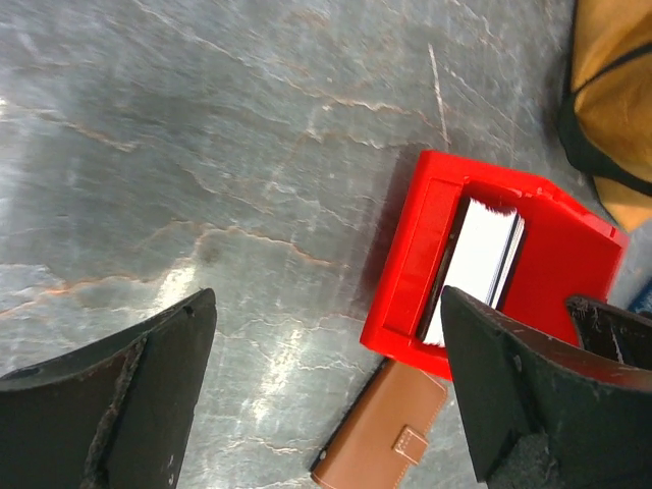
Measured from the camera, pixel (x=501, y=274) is 24.9 centimeters away.
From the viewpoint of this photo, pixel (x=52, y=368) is 7.6 centimeters away.
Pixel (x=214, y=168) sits 19.0 centimeters from the camera.
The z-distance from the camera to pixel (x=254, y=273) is 21.4 centimeters.
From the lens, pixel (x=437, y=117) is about 26.5 centimeters away.
